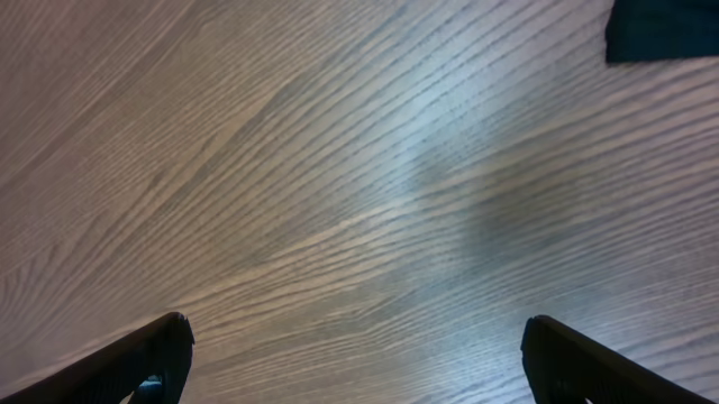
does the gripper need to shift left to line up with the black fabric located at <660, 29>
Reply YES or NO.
NO
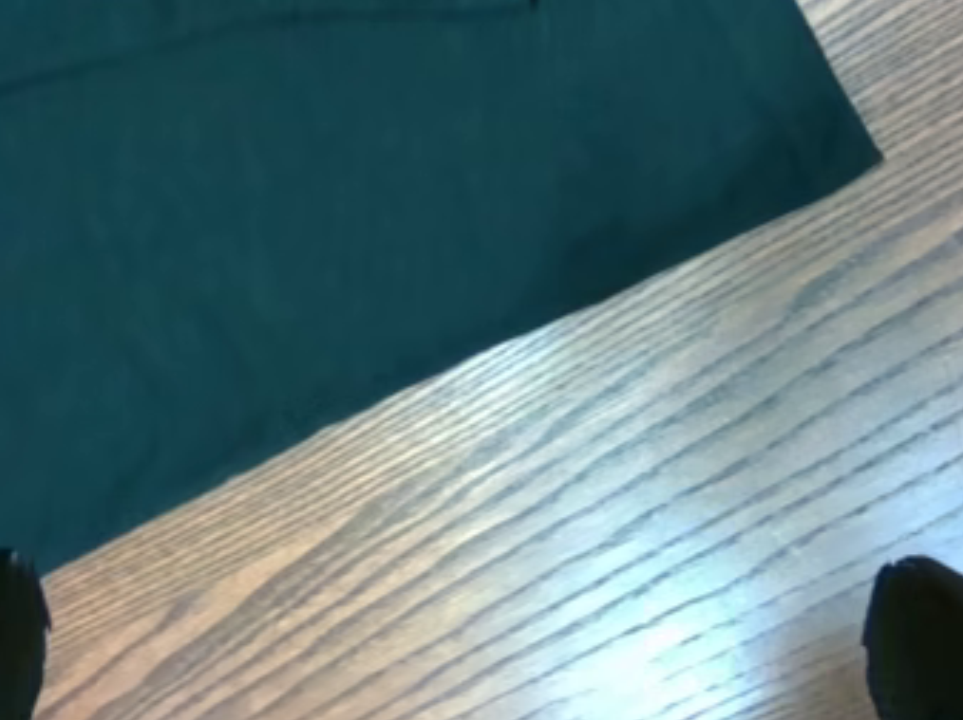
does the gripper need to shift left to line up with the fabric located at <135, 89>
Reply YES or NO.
YES
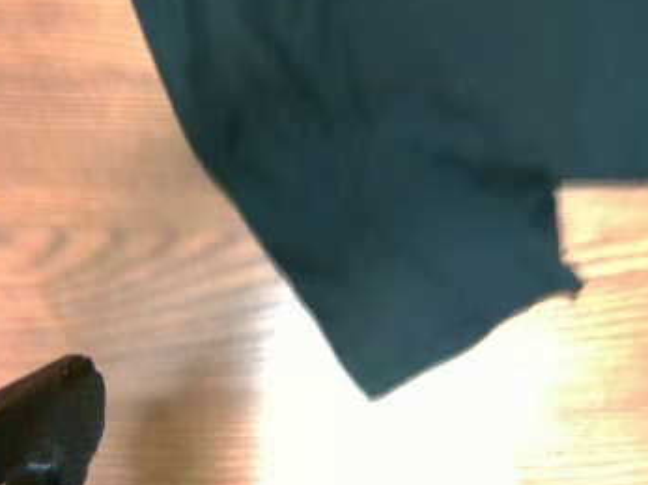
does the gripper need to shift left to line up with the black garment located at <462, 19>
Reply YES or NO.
NO
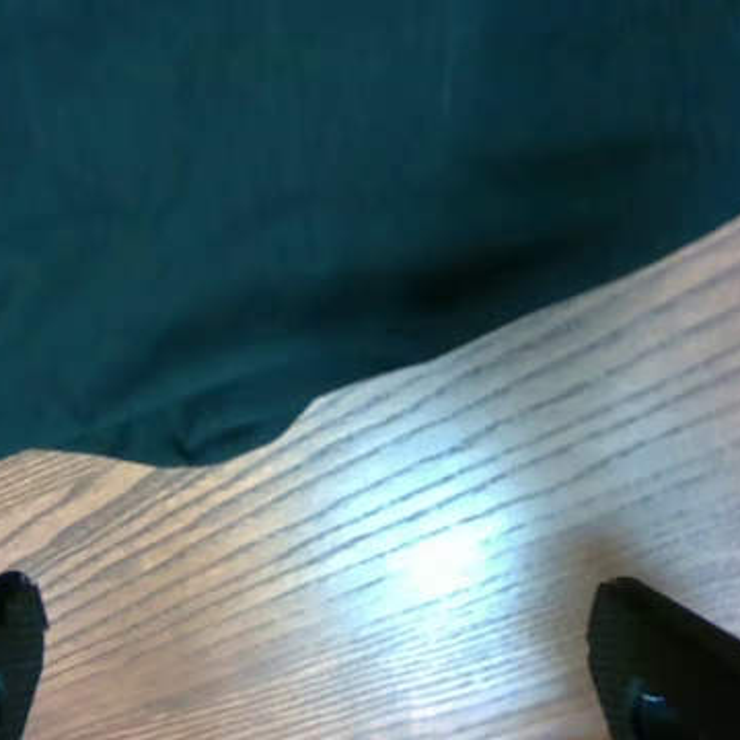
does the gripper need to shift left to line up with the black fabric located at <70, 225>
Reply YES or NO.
YES
